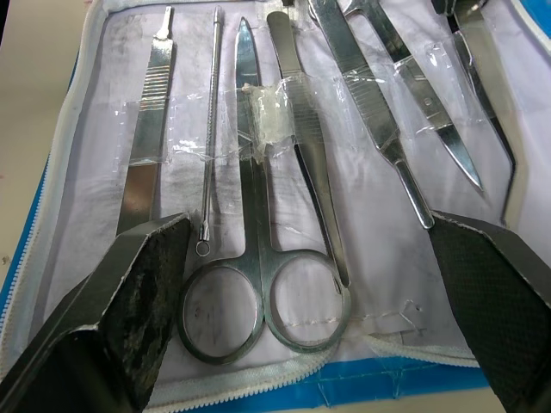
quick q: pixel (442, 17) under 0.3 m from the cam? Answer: Yes
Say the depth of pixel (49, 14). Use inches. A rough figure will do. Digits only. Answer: 6
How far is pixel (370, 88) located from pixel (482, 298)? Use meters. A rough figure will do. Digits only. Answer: 0.08
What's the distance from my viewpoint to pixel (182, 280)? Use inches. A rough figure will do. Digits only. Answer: 4
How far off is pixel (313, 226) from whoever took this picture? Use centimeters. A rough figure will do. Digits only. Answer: 10
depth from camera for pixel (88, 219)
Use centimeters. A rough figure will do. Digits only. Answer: 10
